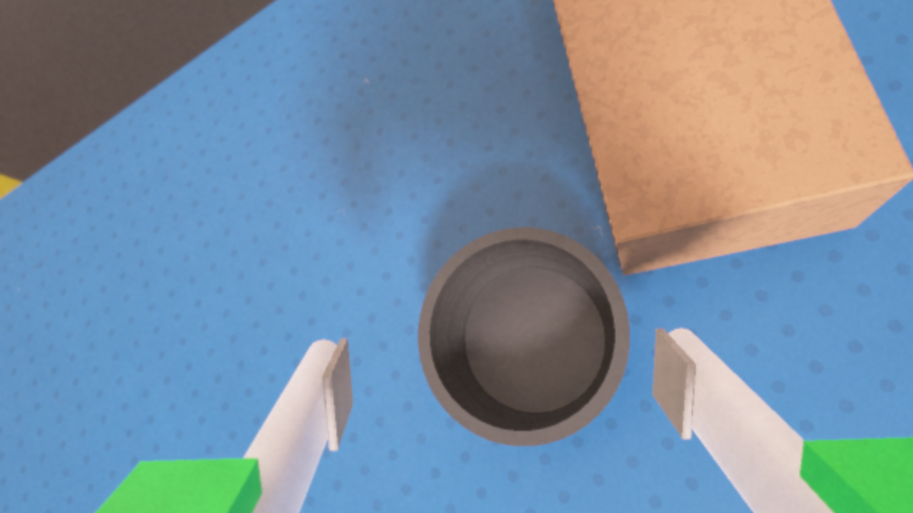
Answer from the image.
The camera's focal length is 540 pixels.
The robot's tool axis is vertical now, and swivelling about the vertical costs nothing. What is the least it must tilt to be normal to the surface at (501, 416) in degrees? Approximately 77°.
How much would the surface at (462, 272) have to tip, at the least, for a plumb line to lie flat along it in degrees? Approximately 8°.
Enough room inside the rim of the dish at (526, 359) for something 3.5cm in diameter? Yes.
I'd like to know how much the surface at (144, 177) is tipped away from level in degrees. Approximately 0°.
